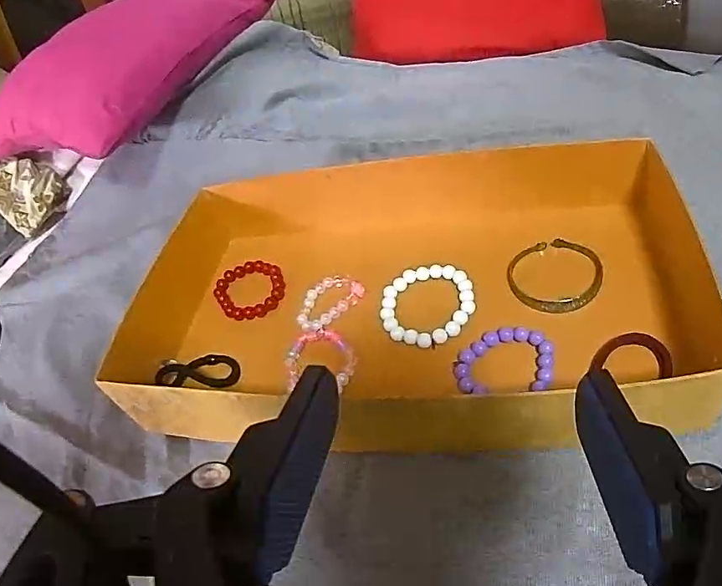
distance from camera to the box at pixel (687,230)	25.3 cm
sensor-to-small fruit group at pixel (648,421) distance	Not visible
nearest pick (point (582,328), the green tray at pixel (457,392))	Not visible
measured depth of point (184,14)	59.4 cm
